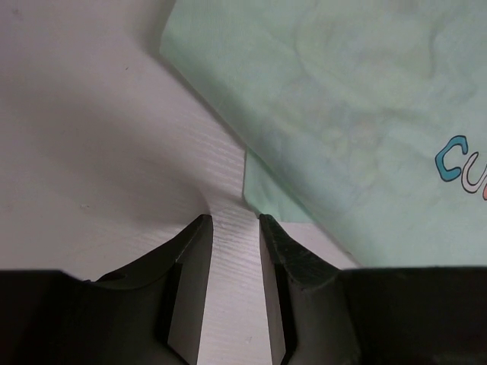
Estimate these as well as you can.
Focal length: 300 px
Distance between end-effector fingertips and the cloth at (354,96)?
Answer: About 3.2 inches.
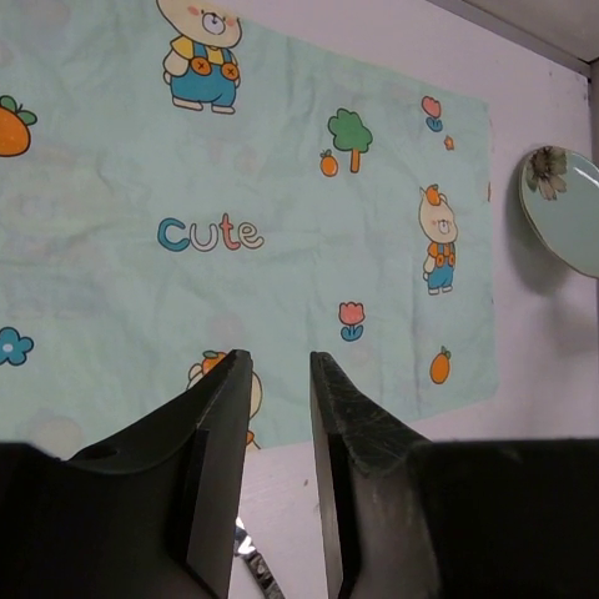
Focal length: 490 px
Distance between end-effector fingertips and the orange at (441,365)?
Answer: About 16.6 inches.
